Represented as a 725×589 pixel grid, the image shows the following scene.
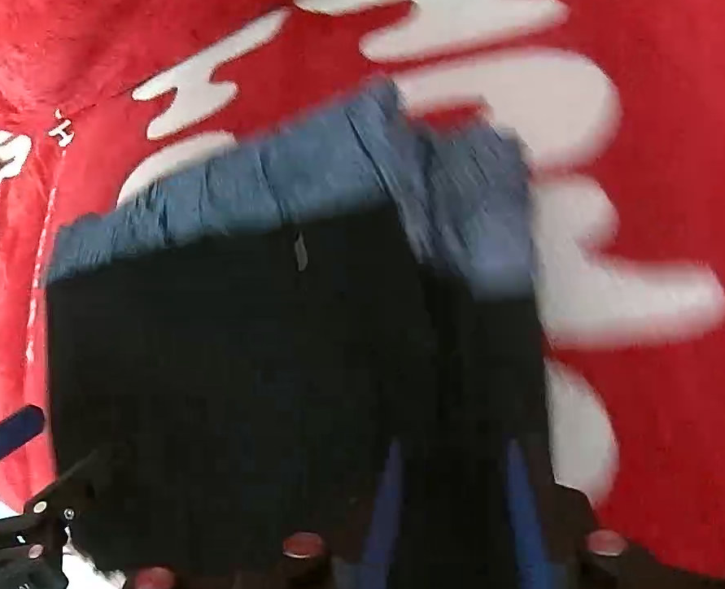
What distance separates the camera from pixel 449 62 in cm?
23.1

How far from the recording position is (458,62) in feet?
0.750

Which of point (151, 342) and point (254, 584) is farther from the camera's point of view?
point (151, 342)

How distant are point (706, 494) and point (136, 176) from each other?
1.358 ft

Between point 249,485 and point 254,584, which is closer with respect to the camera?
point 254,584

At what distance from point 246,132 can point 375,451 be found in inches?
8.81

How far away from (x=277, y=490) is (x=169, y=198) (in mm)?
125

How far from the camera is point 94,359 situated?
23.0cm

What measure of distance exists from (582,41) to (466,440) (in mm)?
184

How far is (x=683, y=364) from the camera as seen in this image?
155 millimetres

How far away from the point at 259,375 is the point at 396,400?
0.052m

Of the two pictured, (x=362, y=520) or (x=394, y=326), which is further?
(x=394, y=326)

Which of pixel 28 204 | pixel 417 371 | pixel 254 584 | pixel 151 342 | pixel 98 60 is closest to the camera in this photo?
pixel 254 584

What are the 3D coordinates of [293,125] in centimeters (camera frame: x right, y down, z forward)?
(-2.5, -5.7, 16.3)

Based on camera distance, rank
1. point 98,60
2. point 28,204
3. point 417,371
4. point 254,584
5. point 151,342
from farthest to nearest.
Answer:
1. point 28,204
2. point 98,60
3. point 151,342
4. point 417,371
5. point 254,584

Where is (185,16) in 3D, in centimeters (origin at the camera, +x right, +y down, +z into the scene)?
(-13.8, -20.2, 31.3)

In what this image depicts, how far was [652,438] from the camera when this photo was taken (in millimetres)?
157

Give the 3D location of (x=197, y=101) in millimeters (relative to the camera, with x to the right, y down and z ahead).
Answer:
(-125, -140, 335)

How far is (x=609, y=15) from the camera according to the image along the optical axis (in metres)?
0.190

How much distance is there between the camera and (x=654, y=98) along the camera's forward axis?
17.5cm

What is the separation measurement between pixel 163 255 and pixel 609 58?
0.212 m

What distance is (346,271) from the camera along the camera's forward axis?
0.498 feet

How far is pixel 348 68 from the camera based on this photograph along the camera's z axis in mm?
263
